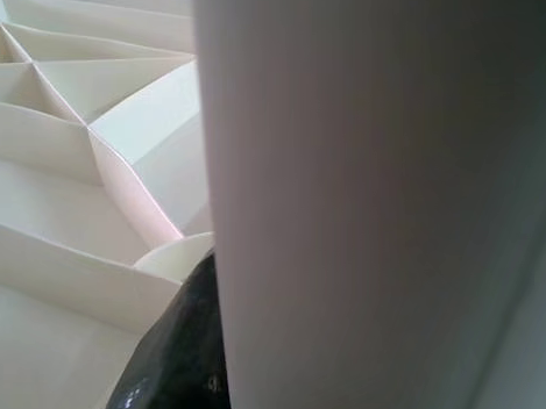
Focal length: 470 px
Q: Find the depth of the surface at (513,27).
A: approx. 3.9cm
Q: Find the depth of the surface at (417,130).
A: approx. 4.3cm
Q: Find the depth of the surface at (362,311).
A: approx. 5.3cm
